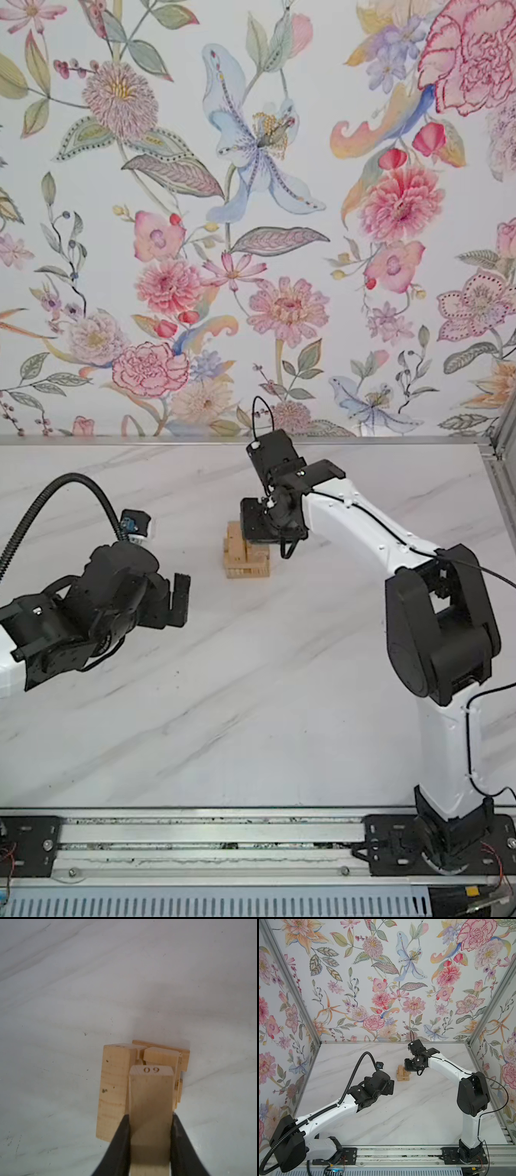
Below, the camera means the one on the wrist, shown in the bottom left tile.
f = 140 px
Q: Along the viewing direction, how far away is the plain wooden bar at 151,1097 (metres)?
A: Around 0.079 metres.
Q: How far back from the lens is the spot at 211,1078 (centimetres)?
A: Depth: 17.0 centimetres.
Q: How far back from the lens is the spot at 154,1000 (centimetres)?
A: I'd say 19.1 centimetres.
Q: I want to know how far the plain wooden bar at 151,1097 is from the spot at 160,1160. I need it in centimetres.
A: Looks like 3.5 centimetres.
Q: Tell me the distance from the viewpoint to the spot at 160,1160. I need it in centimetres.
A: Approximately 8.3 centimetres.
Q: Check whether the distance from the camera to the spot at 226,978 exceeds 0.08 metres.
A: Yes.
